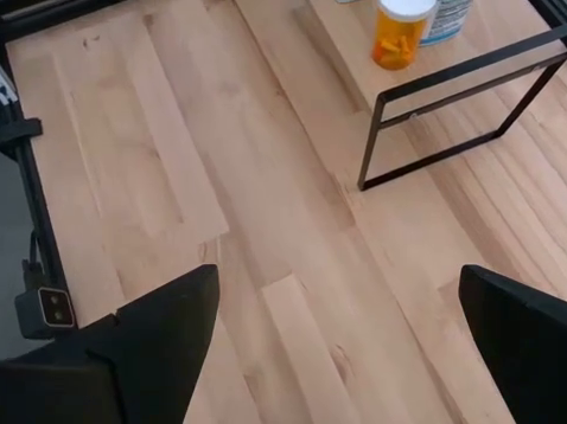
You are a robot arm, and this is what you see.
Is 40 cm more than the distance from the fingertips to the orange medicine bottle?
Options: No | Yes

Yes

